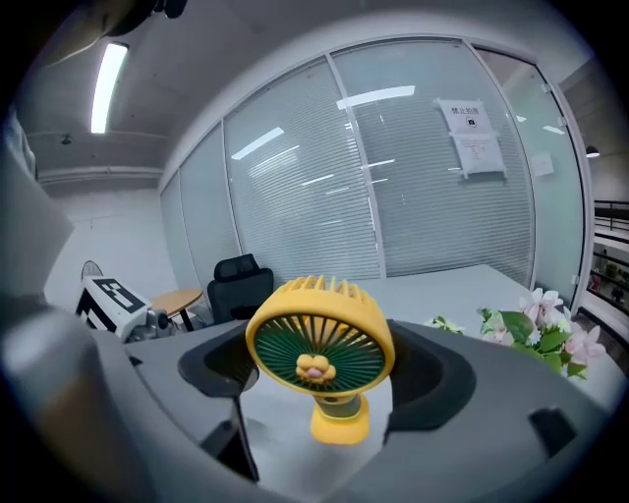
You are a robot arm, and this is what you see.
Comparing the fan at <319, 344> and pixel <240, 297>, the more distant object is pixel <240, 297>.
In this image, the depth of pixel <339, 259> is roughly 0.898 metres.
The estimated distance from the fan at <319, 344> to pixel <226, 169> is 1.503 metres.
